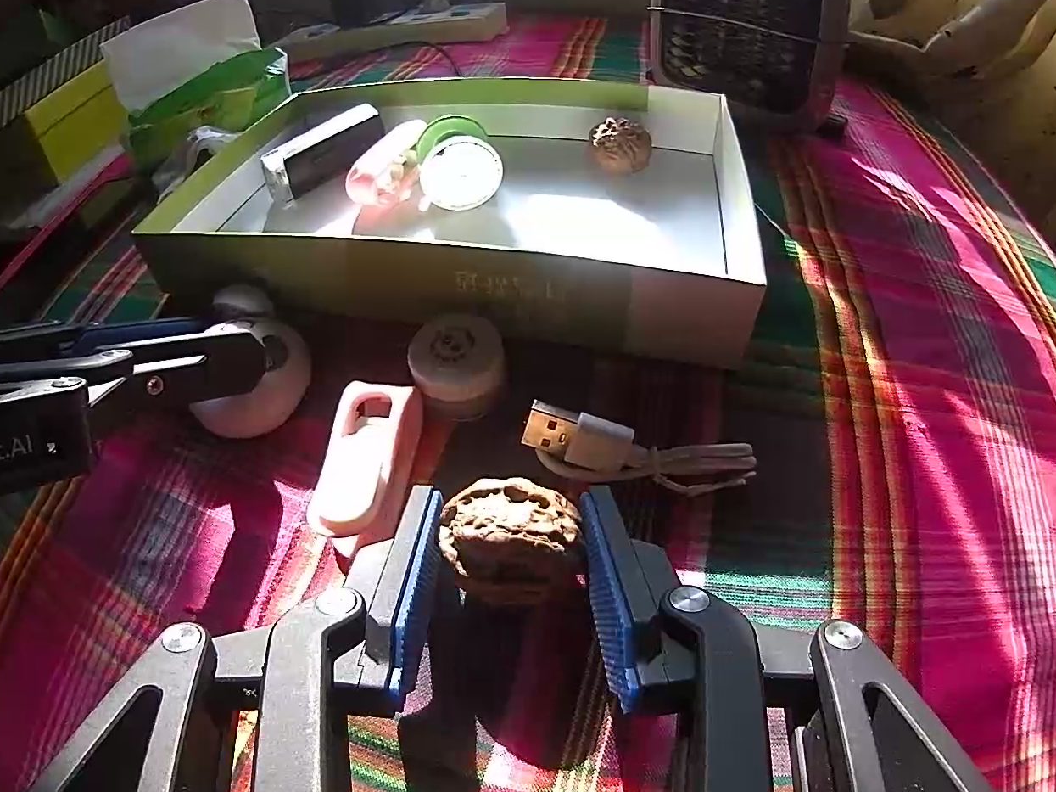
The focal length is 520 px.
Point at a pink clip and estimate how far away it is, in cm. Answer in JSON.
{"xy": [370, 459], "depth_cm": 12.0}
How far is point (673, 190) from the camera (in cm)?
21.5
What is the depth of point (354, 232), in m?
0.215
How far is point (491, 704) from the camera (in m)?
0.100
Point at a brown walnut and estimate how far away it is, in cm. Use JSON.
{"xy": [510, 540], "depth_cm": 10.0}
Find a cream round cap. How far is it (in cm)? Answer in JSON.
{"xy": [456, 362], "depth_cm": 14.2}
